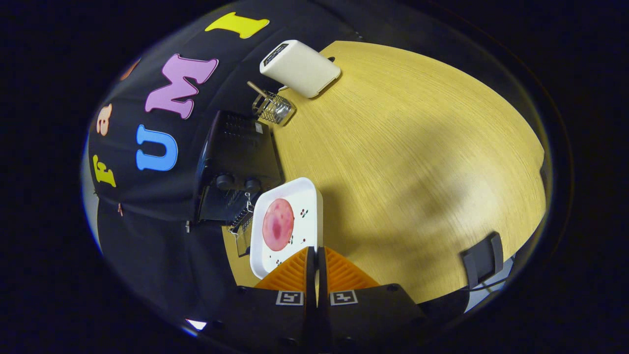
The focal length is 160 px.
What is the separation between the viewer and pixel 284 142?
0.41 metres

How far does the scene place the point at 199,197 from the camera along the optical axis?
293mm

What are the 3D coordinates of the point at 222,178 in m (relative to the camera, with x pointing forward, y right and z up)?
(0.271, -0.184, 0.011)

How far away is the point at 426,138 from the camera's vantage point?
6.96 inches

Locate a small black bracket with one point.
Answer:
[484,258]

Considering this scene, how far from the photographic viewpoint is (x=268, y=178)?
1.123 feet

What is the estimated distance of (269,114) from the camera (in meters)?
0.40

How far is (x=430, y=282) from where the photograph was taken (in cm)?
13.5

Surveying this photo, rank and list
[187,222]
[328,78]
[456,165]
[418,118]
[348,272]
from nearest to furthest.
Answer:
[348,272] < [456,165] < [418,118] < [328,78] < [187,222]

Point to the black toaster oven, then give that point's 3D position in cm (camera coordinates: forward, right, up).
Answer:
(236,162), at (29.2, -16.6, 4.8)

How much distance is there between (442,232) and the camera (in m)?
0.15

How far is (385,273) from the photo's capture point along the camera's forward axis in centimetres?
18.5

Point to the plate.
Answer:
[287,223]

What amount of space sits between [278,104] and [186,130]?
0.58m

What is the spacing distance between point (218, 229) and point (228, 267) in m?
0.35

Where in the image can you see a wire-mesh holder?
(273, 108)

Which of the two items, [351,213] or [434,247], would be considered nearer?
[434,247]

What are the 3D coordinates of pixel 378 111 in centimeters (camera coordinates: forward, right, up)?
(23.4, 10.1, 13.9)

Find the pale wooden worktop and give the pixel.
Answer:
(417, 162)

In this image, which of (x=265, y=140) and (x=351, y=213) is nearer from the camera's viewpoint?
(x=351, y=213)

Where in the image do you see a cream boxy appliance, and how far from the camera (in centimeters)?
(300, 68), 24.5 centimeters

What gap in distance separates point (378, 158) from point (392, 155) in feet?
0.08

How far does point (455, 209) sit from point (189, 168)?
1.10 meters
